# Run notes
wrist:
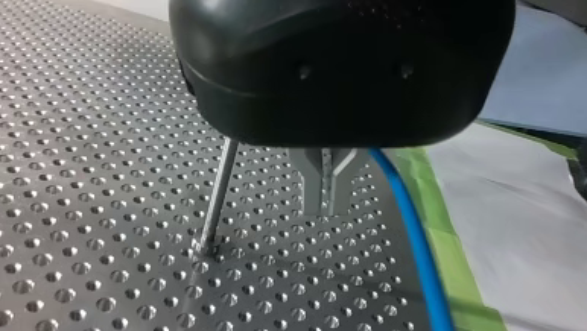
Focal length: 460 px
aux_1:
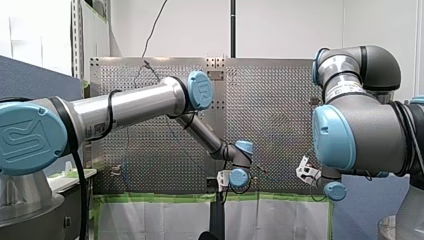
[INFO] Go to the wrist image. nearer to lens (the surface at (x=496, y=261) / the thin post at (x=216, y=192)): thin post at (x=216, y=192)
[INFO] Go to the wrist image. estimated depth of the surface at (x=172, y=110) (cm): 43.9
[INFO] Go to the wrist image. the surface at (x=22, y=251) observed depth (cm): 24.2
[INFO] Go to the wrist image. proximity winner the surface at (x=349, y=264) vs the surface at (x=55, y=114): surface at (x=349, y=264)
